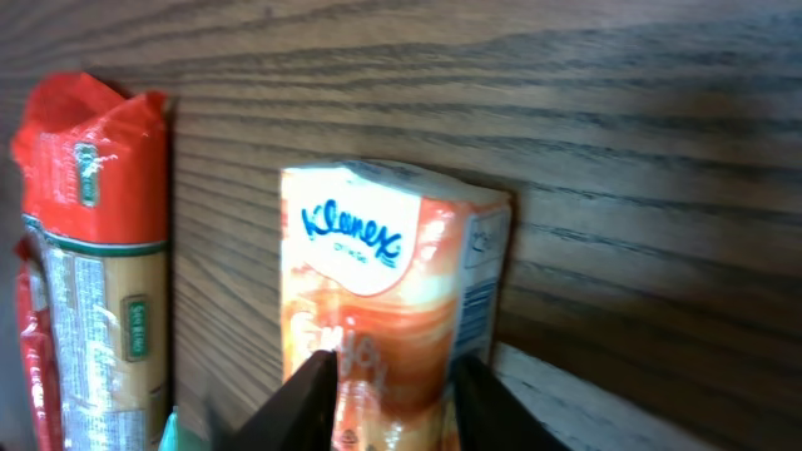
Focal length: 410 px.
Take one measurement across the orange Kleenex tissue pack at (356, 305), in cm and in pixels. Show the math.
Actual size ≈ 5.3 cm
Edge pixels: (282, 305), (494, 305)
Apparent size = 494 - 282 = 212 px
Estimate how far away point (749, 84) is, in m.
0.073
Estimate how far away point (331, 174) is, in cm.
9.1
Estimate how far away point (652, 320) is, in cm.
8.6
